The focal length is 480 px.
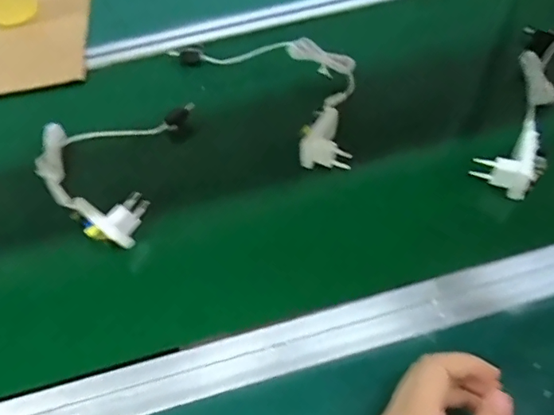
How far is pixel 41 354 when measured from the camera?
0.920 meters

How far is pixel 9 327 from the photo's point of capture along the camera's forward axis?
89.5cm

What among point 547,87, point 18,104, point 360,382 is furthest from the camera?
point 18,104

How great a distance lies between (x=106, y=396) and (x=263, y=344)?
130 mm

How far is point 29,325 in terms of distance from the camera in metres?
0.910

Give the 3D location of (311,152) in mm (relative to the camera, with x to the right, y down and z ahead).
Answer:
(35, -57, 498)

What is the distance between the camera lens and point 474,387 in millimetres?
330

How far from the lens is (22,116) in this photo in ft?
2.105

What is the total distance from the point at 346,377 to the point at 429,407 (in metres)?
0.084

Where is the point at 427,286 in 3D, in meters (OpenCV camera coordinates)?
(0.126, 0.067, 0.411)

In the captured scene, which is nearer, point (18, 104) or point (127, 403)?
point (127, 403)

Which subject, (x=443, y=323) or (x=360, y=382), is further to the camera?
(x=443, y=323)

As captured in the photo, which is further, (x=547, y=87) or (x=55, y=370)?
(x=55, y=370)

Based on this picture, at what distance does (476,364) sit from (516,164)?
0.691 feet

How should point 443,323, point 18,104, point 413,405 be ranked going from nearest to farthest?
point 413,405
point 443,323
point 18,104

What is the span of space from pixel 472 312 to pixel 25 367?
841mm

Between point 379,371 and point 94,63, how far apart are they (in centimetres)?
51.5

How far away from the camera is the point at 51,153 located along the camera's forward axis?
507 mm

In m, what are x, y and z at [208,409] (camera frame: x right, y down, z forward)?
(-0.051, 0.149, 0.354)

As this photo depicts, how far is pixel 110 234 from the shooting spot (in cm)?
42.8

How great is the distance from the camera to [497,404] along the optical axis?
0.298m

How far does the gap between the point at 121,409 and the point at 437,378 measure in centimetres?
23.6

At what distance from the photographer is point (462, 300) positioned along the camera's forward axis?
41.2 cm
